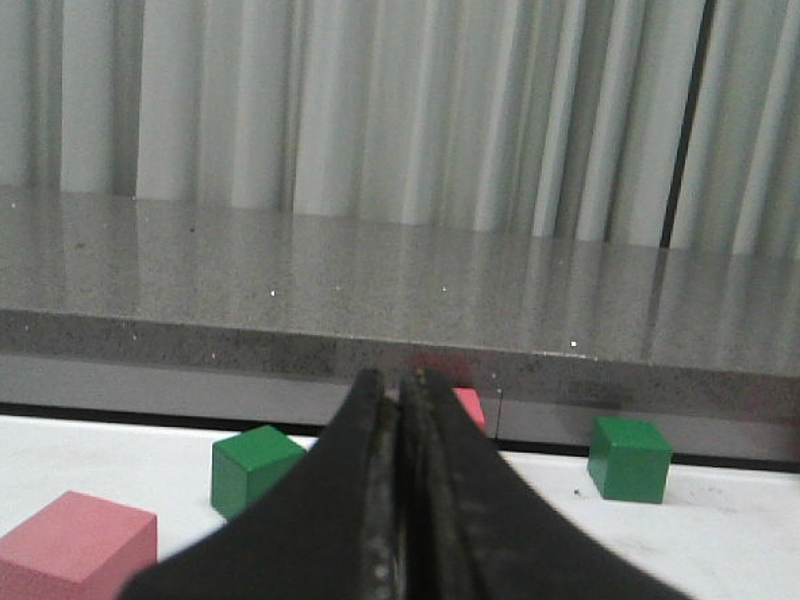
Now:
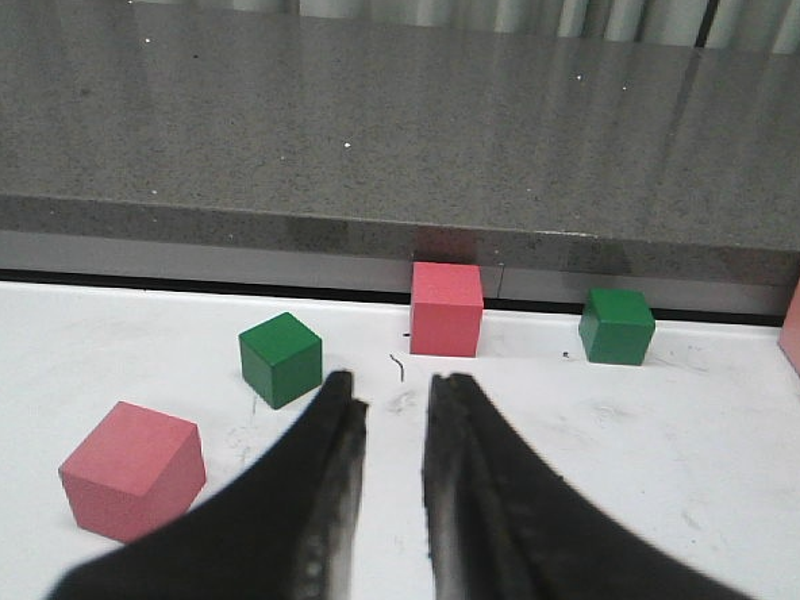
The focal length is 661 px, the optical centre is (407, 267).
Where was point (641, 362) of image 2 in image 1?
[660, 501]
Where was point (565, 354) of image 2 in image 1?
[576, 492]
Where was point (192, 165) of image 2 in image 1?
[180, 295]
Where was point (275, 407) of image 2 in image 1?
hidden
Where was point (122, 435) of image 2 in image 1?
[65, 521]
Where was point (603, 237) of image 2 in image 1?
[603, 360]
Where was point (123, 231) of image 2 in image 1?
[97, 351]
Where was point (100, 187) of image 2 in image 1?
[82, 305]
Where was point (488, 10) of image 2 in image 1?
[467, 212]
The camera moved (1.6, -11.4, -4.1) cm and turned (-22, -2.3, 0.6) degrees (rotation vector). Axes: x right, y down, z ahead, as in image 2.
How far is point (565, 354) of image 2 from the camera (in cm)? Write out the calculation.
Same point in image 1: (576, 492)
Lens distortion: small
Corrected for the turn = (576, 492) rotated by (22, 2.3, -0.6) degrees = (596, 229)
Parallax in y = 229 - 354 = -125 px
Pixels from centre = 229 - 267 = -38 px
Depth = (focal length * move down - pixels from centre * move ahead) / parallax = (661 * (-11.4) - (-38) * (-4.1)) / (-125) = (-7535.4 - 155.8) / (-125) = -7691.2 / (-125) = 61.5 cm
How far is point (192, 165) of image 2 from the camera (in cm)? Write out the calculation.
Same point in image 1: (180, 295)
Lens distortion: small
Corrected for the turn = (180, 295) rotated by (22, 2.3, -0.6) degrees = (196, 36)
Parallax in y = 36 - 165 = -129 px
Pixels from centre = 36 - 267 = -231 px
Depth = (focal length * move down - pixels from centre * move ahead) / parallax = (661 * (-11.4) - (-231) * (-4.1)) / (-129) = (-7535.4 - 947.1) / (-129) = -8482.5 / (-129) = 65.8 cm
